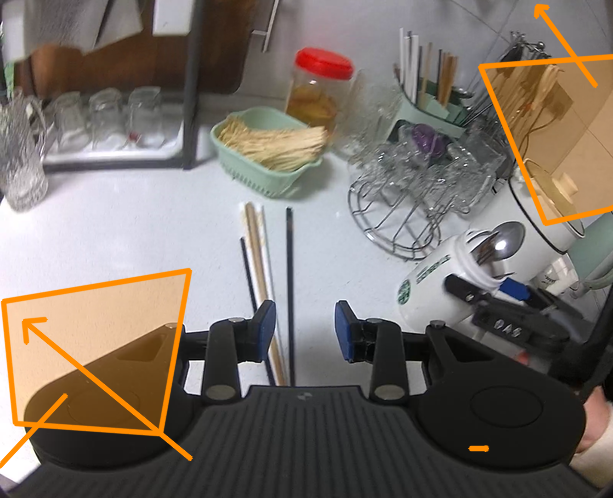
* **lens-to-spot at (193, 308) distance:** 0.269 m.
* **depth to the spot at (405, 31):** 0.391 m.
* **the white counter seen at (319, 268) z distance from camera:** 0.344 m.
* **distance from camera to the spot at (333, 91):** 0.395 m.
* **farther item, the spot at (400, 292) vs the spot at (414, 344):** The spot at (400, 292).
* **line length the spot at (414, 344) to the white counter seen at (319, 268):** 0.250 m.
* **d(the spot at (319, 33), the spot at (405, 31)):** 0.157 m.
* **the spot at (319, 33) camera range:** 0.388 m.
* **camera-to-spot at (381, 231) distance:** 0.414 m.
